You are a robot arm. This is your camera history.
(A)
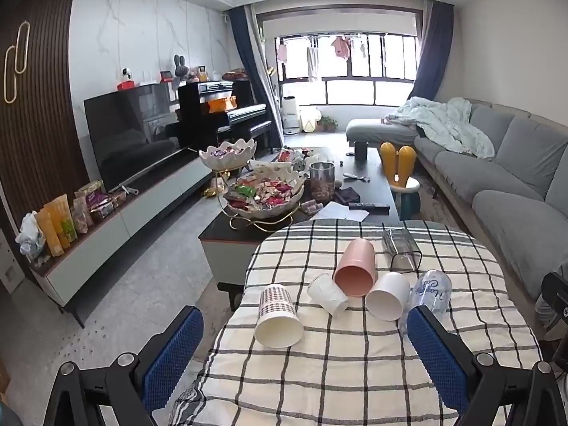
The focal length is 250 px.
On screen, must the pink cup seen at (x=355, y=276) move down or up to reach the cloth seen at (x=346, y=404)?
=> down
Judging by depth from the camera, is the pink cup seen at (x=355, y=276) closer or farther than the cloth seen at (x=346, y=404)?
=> farther
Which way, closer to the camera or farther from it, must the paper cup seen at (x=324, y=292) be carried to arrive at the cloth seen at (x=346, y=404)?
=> closer
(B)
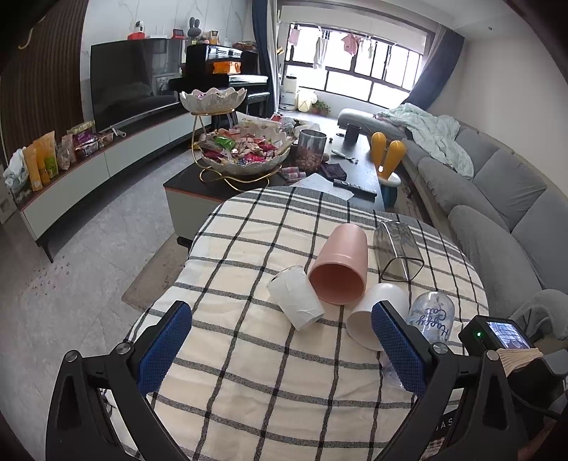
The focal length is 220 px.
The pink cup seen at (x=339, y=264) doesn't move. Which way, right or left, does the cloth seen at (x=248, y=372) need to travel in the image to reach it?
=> right
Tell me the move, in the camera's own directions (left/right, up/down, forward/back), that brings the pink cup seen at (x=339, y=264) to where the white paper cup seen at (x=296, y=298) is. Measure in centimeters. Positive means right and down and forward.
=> (-5.4, +3.4, -2.5)
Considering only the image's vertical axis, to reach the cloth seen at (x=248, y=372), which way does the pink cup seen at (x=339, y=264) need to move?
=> down
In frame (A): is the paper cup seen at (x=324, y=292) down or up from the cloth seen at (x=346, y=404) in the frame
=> up
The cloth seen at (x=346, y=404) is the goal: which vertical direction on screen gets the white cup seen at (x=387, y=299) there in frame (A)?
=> down
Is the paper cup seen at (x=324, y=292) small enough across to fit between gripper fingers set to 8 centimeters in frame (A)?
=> Yep
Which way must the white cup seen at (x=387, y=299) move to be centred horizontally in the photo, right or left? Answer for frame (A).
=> left
